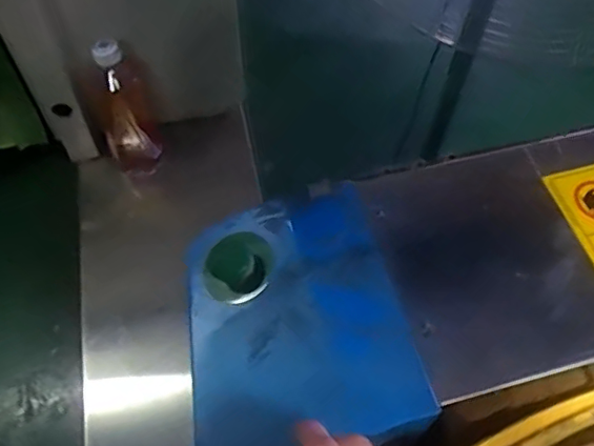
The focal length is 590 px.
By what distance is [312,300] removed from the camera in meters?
0.44

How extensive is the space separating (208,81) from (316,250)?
43.0cm

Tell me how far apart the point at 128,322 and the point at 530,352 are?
3.341ft

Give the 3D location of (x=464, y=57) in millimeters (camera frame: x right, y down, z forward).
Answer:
(290, -288, 1029)

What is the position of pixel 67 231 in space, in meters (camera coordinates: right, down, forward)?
(-0.354, 0.014, 0.915)

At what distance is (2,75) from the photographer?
61.2 cm

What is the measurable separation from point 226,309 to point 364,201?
0.450ft

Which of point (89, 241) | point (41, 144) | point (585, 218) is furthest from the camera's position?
point (89, 241)

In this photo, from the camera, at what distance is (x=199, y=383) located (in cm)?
43.2

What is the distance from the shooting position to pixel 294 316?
1.427ft

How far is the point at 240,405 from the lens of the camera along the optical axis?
41.5 centimetres

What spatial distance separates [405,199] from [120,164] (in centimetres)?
45.5

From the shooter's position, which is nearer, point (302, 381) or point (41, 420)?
point (302, 381)

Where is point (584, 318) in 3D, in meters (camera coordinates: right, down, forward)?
(0.208, 0.069, 0.430)

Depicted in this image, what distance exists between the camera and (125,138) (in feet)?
2.41

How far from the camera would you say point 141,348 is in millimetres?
1382

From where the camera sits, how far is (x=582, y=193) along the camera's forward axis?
487 millimetres

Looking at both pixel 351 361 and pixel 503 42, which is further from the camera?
pixel 503 42

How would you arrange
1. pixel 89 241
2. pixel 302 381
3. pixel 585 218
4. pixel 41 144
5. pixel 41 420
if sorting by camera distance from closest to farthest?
pixel 302 381 < pixel 585 218 < pixel 41 420 < pixel 41 144 < pixel 89 241

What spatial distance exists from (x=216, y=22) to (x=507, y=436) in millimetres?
549

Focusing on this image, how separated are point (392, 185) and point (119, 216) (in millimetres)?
529

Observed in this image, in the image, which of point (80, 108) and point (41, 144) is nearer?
point (80, 108)

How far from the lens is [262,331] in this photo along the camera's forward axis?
1.431 ft
